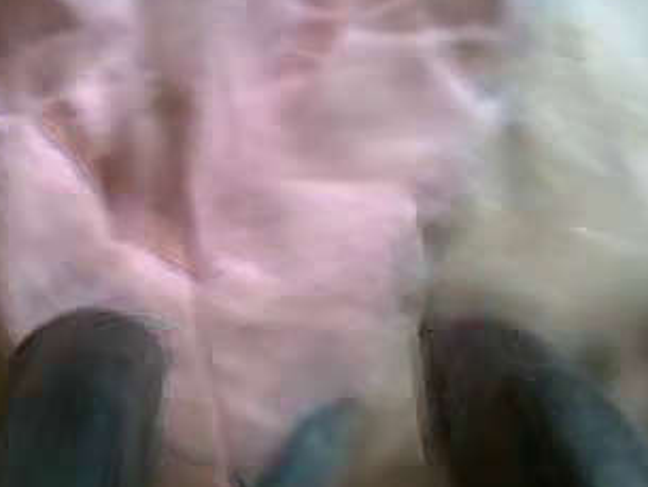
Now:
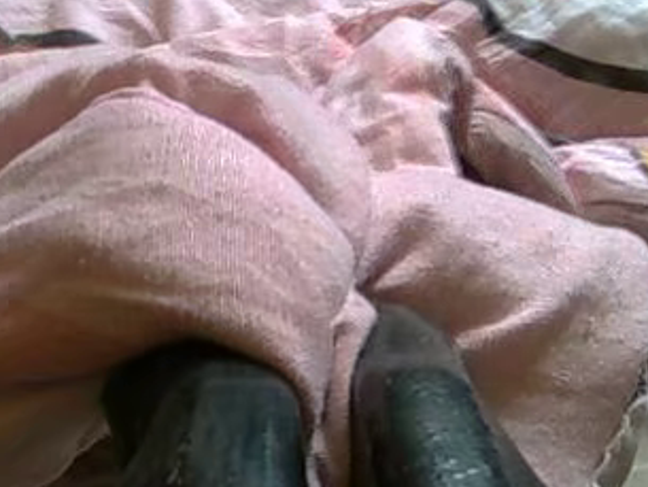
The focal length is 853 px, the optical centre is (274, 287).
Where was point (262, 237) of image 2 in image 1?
moved
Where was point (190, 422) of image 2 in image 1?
on the gripper
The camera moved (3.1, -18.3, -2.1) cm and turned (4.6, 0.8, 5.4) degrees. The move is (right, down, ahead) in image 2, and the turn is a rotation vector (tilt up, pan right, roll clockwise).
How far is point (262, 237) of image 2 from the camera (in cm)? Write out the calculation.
In image 1: it moved, so can't triangulate
Estimated depth ~ 8.0 cm
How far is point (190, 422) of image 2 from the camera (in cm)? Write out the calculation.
In image 1: it moves with the camera, so can't triangulate
Estimated depth ~ 6.4 cm
